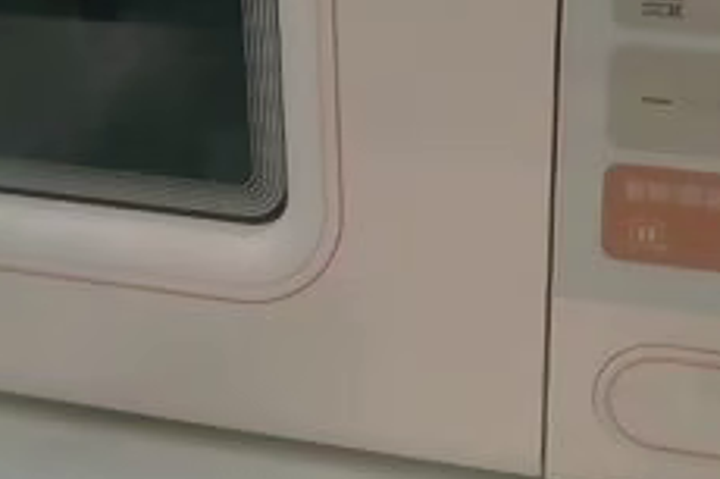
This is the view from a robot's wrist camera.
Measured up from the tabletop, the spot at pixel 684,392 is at 4.6 cm.
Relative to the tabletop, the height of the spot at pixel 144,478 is 0.0 cm.
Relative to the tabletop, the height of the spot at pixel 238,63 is 11.2 cm.
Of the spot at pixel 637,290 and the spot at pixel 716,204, the spot at pixel 637,290 is lower.
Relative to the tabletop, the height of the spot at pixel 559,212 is 8.8 cm.
